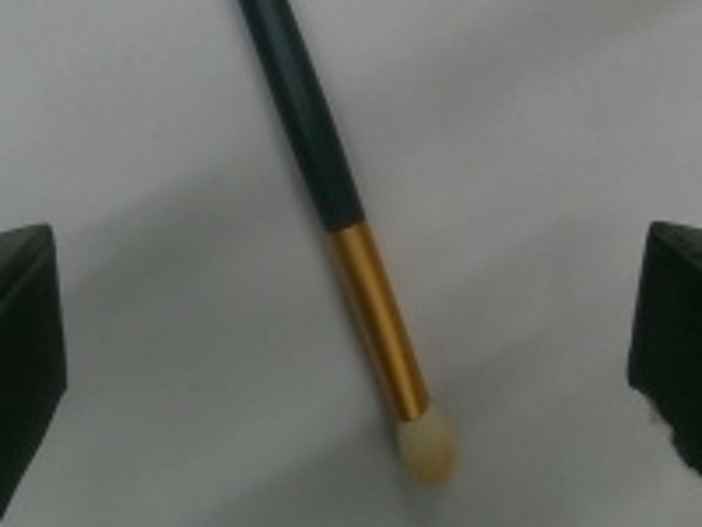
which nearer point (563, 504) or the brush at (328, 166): the brush at (328, 166)
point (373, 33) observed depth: 129 millimeters
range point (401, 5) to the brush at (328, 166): 31 millimeters
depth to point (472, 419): 148 millimeters
